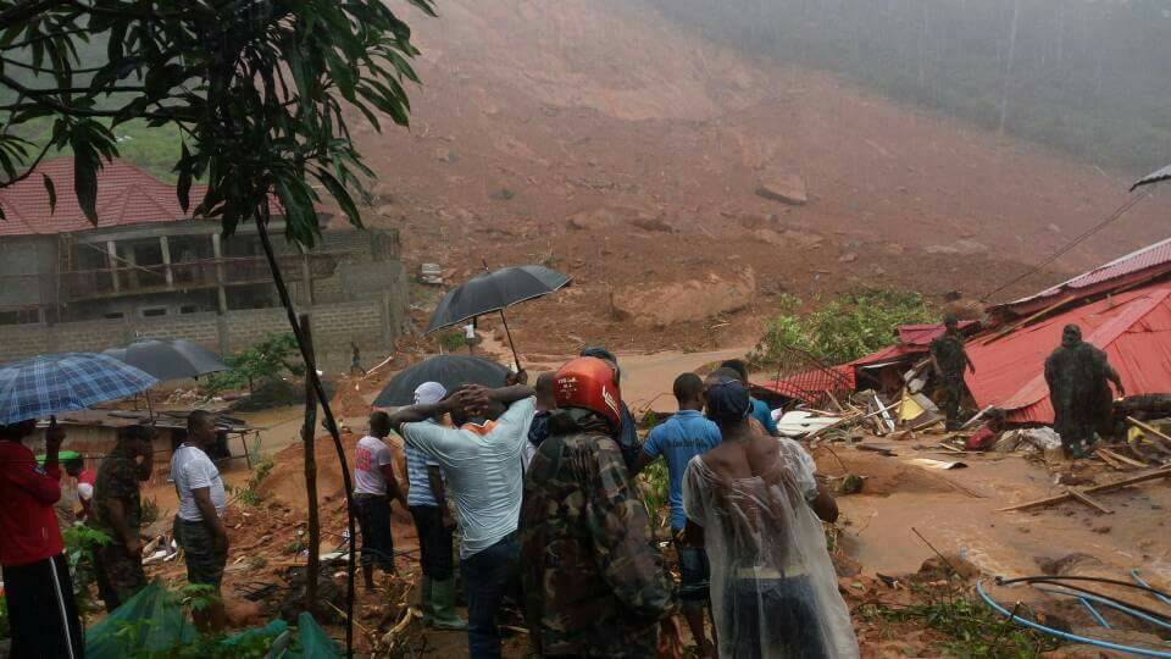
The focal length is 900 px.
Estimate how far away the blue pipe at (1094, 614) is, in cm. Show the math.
Edge pixels: (1080, 597), (1108, 628)
Real size ≈ 23.2 cm
Apparent size = √((1108 − 1080)² + (628 − 597)²) = 42 px
Depth = focal length × real size ÷ apparent size = 900 × 23.2 ÷ 42 = 497.1 cm
